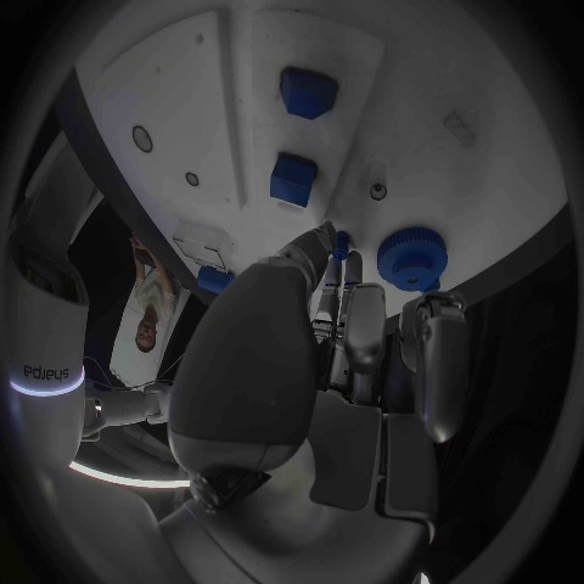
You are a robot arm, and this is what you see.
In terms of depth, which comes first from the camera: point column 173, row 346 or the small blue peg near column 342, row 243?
the small blue peg near column 342, row 243
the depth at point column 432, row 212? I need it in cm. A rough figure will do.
9 centimetres
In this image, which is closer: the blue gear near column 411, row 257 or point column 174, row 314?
the blue gear near column 411, row 257
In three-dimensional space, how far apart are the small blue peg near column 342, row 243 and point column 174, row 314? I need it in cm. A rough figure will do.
160 centimetres
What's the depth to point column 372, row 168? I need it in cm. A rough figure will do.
8 centimetres
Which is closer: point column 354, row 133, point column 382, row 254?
point column 354, row 133
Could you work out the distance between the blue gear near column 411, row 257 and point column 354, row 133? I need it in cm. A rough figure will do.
9 centimetres
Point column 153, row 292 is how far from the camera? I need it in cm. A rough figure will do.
108 centimetres
